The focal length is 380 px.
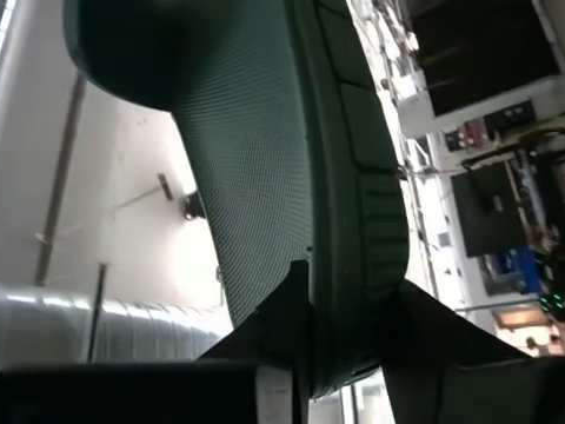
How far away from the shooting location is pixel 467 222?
9.165ft

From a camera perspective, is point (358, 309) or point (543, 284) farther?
point (543, 284)

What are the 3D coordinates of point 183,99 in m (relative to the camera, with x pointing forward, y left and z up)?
(0.181, 0.046, 0.052)

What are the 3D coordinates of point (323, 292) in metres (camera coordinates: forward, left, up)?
(0.079, -0.009, -0.017)

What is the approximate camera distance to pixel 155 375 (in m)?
0.036

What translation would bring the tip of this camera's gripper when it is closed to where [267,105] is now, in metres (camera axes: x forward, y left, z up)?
(0.035, 0.023, 0.060)

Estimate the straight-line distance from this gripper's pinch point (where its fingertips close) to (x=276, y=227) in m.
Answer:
0.046

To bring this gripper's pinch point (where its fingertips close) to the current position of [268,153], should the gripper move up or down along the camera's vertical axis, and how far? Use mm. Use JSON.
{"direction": "up", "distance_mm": 43}

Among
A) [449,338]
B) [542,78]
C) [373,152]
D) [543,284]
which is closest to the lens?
[449,338]

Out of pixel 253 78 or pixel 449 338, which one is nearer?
pixel 449 338

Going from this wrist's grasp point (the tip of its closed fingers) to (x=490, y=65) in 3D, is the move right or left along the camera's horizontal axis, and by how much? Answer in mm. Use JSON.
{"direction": "right", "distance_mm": 2538}

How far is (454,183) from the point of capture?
2904 millimetres

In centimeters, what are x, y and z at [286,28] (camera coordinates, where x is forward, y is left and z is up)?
(9.2, -0.1, 4.4)

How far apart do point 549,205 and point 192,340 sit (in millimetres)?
2493

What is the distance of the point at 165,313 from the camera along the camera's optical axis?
2074mm

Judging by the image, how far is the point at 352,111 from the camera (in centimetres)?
8.9

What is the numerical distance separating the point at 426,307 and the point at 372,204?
2.5cm

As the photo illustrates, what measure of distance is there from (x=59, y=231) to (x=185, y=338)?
849 mm

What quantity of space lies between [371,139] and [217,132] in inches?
3.92

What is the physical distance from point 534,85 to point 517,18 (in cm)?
81.3

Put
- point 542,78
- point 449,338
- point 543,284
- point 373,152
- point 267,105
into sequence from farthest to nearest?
point 542,78, point 543,284, point 267,105, point 373,152, point 449,338

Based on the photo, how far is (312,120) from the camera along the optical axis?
0.085m

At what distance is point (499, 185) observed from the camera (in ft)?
8.976

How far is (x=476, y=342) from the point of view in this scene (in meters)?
0.061

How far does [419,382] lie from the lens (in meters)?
0.070

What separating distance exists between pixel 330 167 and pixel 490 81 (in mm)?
5398

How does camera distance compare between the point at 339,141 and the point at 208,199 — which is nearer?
the point at 339,141
